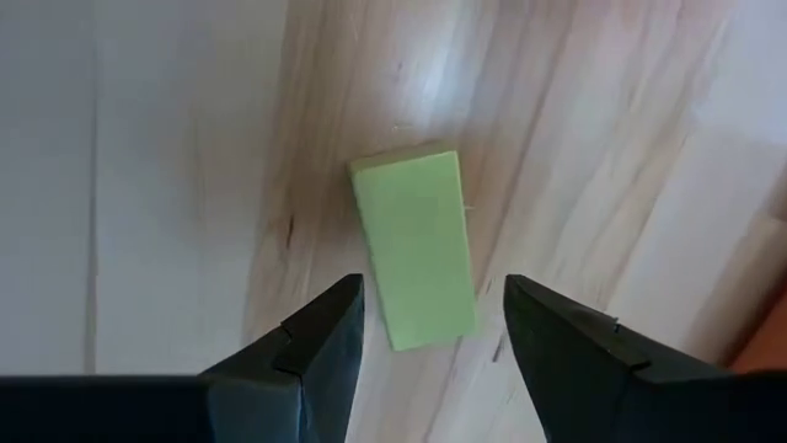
The breadth of the green block @ (x=415, y=247) is about 3 centimeters.
The estimated length of the green block @ (x=415, y=247) is 6 centimeters.
Along the camera's viewing axis, the green block @ (x=415, y=247) is 11 centimeters out.
